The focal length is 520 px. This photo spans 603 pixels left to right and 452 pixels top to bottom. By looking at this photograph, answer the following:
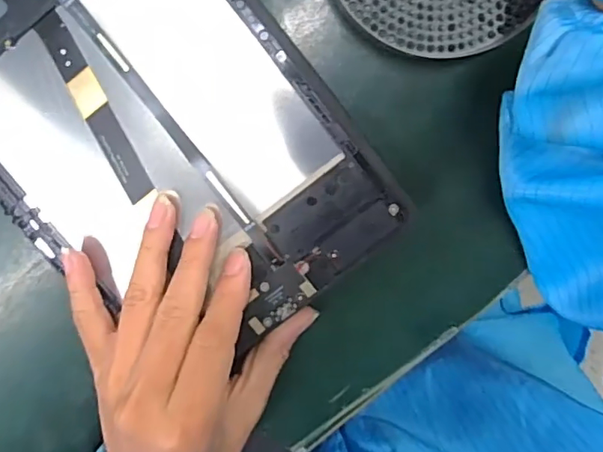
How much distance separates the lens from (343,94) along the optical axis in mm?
268

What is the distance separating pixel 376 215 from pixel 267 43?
9.6cm

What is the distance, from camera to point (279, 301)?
0.849 ft

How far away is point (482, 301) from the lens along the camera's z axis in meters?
0.30

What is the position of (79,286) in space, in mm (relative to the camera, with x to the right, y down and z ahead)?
(-102, 27, 238)

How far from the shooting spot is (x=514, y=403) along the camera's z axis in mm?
297

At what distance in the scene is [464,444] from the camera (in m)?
0.31

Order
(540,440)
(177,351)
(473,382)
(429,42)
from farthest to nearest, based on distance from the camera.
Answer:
(473,382)
(540,440)
(429,42)
(177,351)

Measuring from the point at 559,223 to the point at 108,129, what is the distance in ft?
0.71

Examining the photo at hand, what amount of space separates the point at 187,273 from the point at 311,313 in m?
0.08

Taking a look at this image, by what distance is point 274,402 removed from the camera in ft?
0.98

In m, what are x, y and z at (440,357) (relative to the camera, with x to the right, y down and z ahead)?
(0.088, 0.083, 0.357)

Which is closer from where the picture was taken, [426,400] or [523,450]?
[523,450]

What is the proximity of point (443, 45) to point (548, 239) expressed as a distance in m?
0.11

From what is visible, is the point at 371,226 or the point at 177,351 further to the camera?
the point at 371,226

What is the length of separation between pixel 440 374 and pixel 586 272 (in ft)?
0.37

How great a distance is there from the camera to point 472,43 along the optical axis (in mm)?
254

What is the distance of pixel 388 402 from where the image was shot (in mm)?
344

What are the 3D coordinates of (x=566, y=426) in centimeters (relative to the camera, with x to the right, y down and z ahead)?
(12.4, 9.3, 26.9)

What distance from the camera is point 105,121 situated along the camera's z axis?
23.6cm

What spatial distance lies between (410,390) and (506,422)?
0.207 feet

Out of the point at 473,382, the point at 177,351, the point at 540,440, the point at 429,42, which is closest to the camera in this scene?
the point at 177,351

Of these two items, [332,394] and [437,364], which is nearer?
[332,394]
